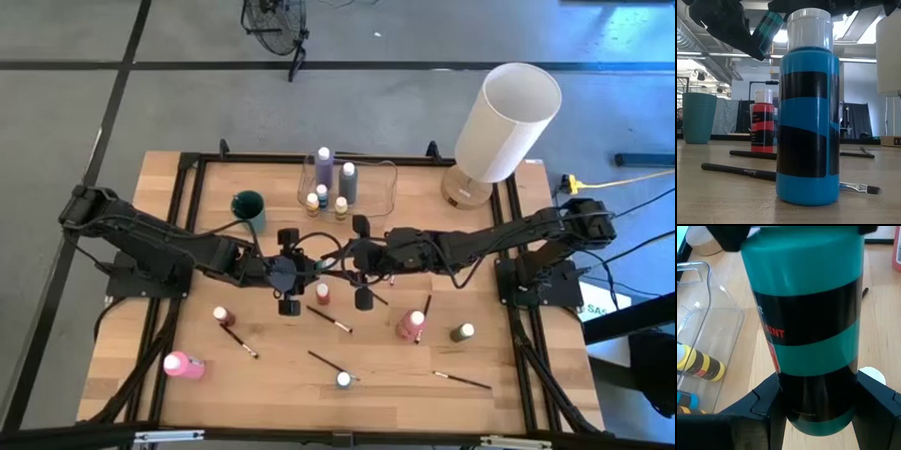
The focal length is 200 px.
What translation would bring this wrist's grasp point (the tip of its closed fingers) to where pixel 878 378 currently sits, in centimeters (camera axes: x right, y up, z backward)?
(5.4, -1.1, -4.3)

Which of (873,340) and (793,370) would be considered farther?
(873,340)

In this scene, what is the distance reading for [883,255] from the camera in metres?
0.320

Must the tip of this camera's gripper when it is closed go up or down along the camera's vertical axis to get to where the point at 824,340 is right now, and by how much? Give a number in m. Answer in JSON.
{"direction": "up", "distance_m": 0.019}

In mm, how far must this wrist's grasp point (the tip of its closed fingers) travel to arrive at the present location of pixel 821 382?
39

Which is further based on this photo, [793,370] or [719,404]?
[719,404]

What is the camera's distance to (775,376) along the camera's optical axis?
90 millimetres

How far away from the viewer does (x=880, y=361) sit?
252 mm

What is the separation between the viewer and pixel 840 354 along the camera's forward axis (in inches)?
2.63

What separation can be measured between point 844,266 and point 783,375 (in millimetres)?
43

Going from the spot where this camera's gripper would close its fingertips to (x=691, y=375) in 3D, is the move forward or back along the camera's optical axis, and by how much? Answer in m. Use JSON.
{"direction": "forward", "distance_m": 0.178}

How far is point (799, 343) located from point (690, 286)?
0.481 metres

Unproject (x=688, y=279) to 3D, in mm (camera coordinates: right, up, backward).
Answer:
(-236, 137, -484)

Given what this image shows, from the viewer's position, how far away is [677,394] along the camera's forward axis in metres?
0.285

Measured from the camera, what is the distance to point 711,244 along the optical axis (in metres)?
0.471

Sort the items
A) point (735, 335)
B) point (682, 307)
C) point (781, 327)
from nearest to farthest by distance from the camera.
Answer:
point (781, 327)
point (735, 335)
point (682, 307)

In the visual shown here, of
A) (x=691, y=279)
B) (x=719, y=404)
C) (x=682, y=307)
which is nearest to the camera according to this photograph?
(x=719, y=404)

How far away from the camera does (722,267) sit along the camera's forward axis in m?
0.460

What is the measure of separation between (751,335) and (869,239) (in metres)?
0.259

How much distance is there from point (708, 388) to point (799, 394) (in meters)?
0.292

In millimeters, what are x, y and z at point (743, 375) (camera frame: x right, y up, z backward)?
(-70, -59, -315)

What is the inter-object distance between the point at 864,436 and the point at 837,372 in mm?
30

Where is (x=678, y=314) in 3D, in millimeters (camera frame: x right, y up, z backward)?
(-236, 50, -440)

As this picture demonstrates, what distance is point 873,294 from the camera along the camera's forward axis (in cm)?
29.6

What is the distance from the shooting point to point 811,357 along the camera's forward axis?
0.214 ft

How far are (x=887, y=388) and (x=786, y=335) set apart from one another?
0.045 m

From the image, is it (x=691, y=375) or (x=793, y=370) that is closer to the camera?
(x=793, y=370)
